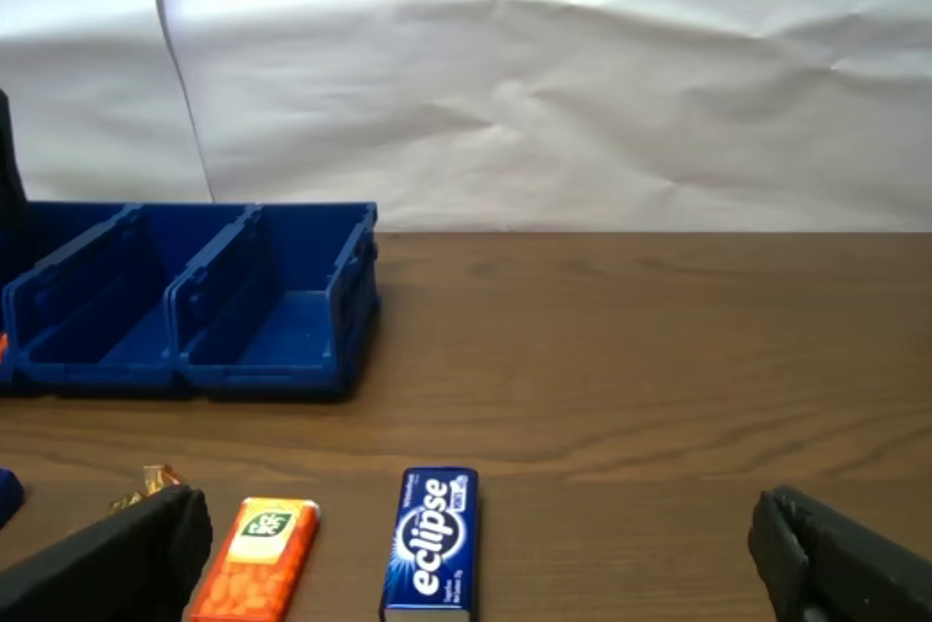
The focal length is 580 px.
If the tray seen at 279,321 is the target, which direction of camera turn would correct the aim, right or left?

left

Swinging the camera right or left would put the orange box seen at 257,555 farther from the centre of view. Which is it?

right

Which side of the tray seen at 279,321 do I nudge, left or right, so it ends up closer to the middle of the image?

left

